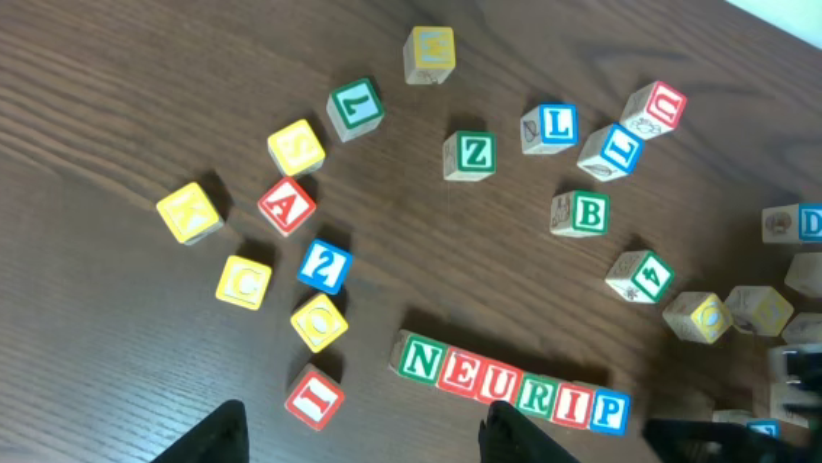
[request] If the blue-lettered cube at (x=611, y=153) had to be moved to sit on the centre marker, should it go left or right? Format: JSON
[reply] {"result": "left"}
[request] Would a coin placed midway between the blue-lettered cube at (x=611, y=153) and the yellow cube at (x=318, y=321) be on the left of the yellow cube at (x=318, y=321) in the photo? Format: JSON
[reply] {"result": "no"}
